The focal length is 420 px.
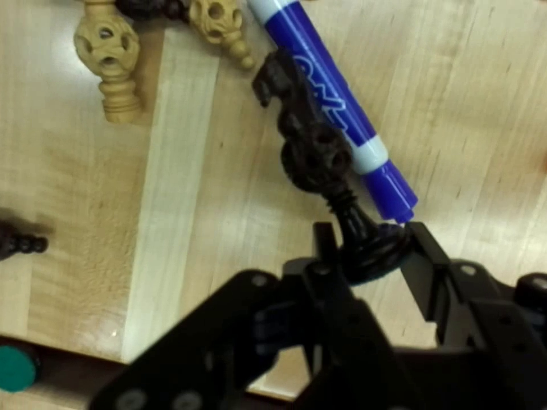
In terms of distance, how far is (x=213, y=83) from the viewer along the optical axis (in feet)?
0.634

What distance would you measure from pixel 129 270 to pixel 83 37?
0.362 feet

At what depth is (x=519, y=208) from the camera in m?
0.192

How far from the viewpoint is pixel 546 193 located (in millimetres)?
189

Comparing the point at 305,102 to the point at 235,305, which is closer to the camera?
the point at 235,305

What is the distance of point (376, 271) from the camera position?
147mm

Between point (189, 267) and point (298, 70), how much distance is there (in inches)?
4.45

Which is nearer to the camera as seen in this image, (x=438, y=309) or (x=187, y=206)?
(x=438, y=309)

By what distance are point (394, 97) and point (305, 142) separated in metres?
0.065

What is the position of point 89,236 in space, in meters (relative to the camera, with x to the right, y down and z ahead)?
(-0.092, 0.016, 0.216)

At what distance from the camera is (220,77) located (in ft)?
0.631

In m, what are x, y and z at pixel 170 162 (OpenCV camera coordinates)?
(-0.049, -0.021, 0.203)

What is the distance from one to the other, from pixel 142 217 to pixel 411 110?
139 millimetres

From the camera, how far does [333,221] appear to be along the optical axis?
0.657 feet

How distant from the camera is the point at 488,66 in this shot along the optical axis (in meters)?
0.181

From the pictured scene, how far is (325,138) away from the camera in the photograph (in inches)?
5.82

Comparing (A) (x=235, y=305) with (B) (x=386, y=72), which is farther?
(B) (x=386, y=72)
